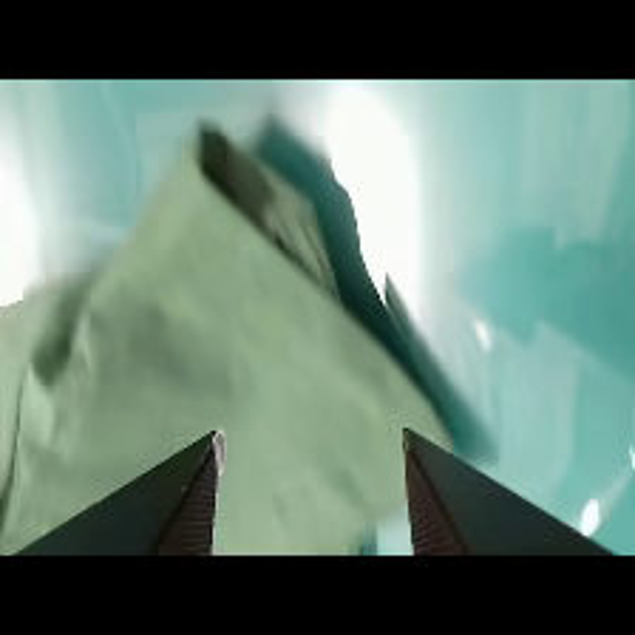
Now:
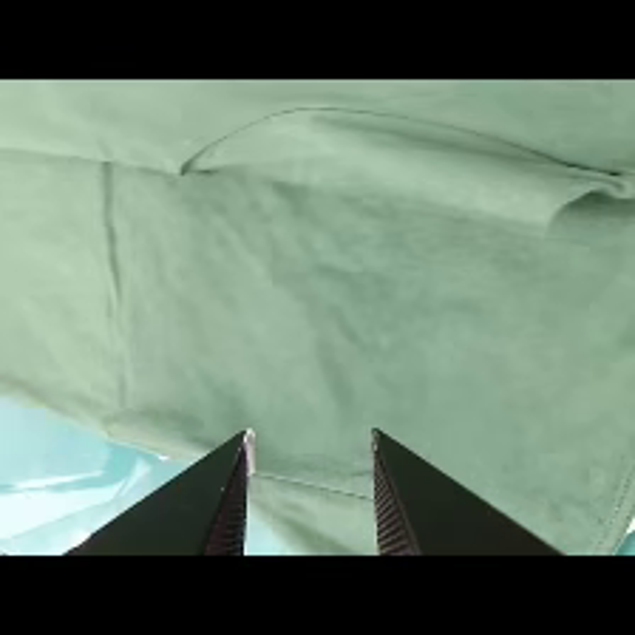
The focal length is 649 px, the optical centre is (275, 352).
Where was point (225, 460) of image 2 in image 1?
on the gripper
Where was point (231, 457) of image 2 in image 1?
on the gripper
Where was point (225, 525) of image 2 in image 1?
on the gripper
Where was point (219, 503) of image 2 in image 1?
on the gripper
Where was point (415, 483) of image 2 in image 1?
on the gripper
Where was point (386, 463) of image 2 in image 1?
on the gripper
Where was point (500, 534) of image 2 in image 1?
on the gripper
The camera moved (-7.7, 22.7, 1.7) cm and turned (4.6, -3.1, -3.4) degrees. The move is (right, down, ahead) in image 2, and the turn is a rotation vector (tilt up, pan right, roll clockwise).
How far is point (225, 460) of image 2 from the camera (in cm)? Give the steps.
Same point in image 1: it moves with the camera, so can't triangulate
Estimated depth ≈ 14.6 cm
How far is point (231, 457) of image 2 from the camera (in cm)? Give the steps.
Same point in image 1: it moves with the camera, so can't triangulate
Estimated depth ≈ 14.7 cm
